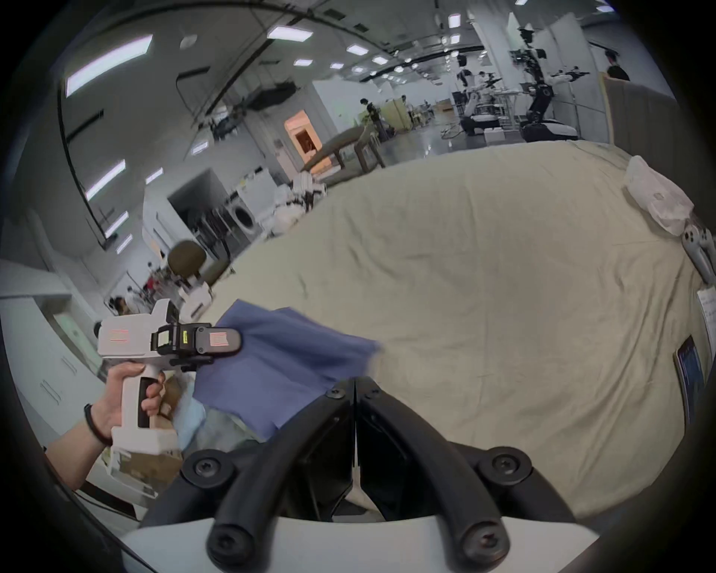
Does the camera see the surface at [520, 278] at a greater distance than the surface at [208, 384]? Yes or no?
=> Yes.
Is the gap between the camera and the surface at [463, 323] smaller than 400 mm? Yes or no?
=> Yes.
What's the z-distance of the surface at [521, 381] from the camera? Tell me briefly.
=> Roughly 165 mm from the viewpoint.
